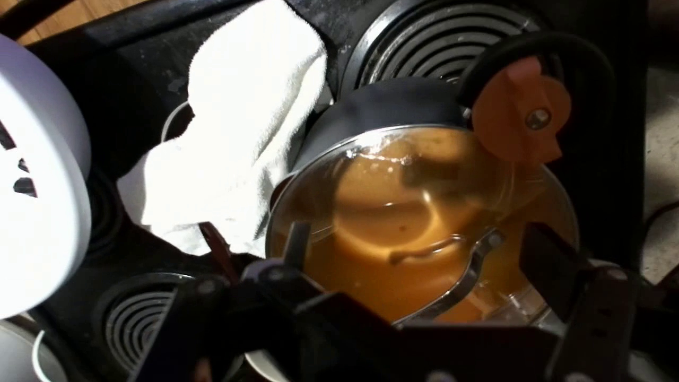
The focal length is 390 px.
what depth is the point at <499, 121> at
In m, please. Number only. 0.216
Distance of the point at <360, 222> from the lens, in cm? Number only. 31.0
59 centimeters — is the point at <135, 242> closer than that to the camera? yes
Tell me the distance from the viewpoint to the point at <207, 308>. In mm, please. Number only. 99
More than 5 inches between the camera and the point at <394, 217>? yes
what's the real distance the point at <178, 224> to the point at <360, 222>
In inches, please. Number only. 7.1
